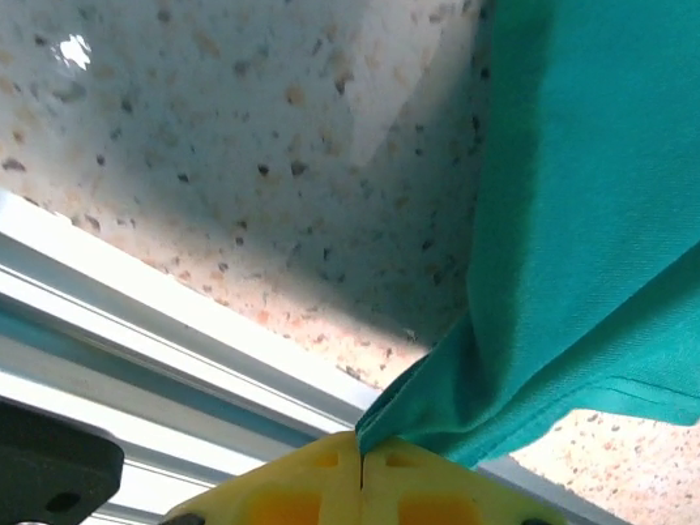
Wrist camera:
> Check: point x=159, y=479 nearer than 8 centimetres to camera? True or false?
False.
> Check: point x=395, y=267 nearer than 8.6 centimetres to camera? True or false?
False.
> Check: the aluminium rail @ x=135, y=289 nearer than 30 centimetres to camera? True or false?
True.
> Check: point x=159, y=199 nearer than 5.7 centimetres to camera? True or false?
False.
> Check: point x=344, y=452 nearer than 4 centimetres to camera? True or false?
False.
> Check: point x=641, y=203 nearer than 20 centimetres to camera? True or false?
True.
